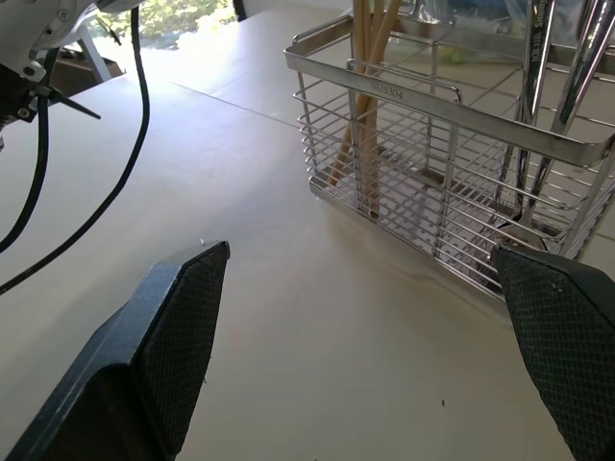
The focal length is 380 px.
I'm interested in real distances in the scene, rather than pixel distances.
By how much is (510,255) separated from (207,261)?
0.07 meters

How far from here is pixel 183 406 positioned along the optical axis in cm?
7.0

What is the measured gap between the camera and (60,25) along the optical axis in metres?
0.23

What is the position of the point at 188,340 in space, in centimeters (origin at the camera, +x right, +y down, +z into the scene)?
(-2.2, 2.1, 7.4)

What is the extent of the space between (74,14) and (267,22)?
66.7 centimetres

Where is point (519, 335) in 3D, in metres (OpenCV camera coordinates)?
(0.051, 0.025, 0.088)

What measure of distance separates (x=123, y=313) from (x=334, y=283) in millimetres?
230

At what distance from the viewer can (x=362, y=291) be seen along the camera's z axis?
277 mm

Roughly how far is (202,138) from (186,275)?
445 millimetres

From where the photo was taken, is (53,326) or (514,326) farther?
(53,326)

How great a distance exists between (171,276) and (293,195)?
302 millimetres

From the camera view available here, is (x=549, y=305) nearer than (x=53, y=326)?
Yes

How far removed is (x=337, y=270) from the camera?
296 millimetres

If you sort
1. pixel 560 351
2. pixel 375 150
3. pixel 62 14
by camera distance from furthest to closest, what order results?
pixel 375 150 → pixel 62 14 → pixel 560 351

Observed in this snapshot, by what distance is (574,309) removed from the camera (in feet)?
0.23

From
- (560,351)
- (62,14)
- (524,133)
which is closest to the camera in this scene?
(560,351)

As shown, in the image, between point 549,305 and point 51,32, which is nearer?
point 549,305

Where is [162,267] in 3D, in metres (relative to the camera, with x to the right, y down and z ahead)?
(-0.029, 0.008, 0.077)

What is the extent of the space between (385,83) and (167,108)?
0.46 metres

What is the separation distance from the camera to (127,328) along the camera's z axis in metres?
0.06

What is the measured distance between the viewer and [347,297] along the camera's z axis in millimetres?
276

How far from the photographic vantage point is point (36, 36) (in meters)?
0.22

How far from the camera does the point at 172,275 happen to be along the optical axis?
7.4 cm
